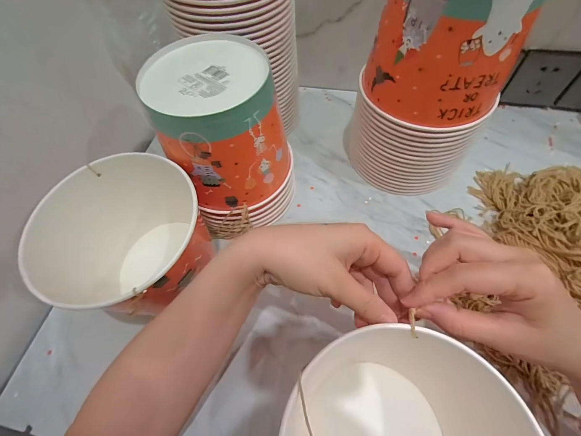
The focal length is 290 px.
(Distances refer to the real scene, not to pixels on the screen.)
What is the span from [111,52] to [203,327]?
0.411 meters

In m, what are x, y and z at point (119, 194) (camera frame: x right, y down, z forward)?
(-0.210, -0.029, 0.357)

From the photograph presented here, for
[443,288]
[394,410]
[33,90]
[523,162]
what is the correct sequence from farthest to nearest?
[523,162] → [33,90] → [394,410] → [443,288]

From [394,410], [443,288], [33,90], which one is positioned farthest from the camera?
[33,90]

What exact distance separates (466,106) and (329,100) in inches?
11.05

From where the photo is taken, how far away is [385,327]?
0.214 m

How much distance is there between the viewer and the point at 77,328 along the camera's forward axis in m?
0.356

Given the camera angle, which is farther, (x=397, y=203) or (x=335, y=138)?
(x=335, y=138)

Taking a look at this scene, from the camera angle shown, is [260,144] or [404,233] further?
[404,233]

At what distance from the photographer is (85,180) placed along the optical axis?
0.314 m

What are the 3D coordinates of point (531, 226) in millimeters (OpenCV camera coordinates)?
(280, 10, 339)

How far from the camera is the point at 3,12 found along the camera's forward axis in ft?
0.970

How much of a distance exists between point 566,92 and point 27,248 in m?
0.754

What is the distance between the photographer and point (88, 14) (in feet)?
1.238

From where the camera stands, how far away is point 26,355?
35.3 cm

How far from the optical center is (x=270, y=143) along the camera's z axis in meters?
0.319

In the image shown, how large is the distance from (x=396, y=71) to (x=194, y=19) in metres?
0.235

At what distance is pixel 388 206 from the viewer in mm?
426

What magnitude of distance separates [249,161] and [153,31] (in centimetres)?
30.1

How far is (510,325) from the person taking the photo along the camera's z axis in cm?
20.2

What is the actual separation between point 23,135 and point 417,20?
0.428 meters

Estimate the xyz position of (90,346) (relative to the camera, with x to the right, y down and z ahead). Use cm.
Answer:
(-24.0, 15.5, 35.0)

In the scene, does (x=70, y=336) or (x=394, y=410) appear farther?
(x=70, y=336)
